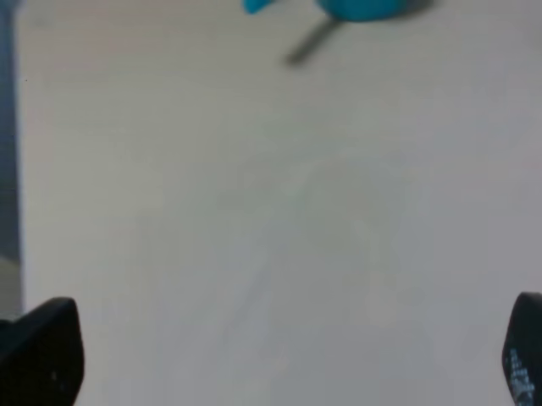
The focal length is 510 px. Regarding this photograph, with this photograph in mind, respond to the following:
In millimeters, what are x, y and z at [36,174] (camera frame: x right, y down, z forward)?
(-219, -23, 489)

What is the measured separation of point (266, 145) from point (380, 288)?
170mm

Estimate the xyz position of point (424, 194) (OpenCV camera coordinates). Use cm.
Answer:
(12.8, -0.4, 42.7)

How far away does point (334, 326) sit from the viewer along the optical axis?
0.384m

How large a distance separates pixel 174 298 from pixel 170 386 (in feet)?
0.219

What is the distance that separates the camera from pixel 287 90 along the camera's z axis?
1.676 ft

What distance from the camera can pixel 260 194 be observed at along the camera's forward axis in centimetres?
45.1

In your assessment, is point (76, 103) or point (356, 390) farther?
point (76, 103)

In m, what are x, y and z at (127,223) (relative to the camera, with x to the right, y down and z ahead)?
(-0.125, 0.022, 0.451)

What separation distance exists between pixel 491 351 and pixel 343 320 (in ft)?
0.335

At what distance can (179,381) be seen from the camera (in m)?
0.375

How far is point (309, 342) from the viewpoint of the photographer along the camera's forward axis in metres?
0.380

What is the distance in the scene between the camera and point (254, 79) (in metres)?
0.524

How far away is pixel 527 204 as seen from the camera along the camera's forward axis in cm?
40.3

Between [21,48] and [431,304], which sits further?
[21,48]

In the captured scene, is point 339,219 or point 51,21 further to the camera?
point 51,21

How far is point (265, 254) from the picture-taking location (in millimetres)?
422

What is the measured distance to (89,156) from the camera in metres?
0.493

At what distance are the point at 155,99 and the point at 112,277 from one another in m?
0.194

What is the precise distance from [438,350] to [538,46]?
304 mm

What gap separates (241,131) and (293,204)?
0.316 ft
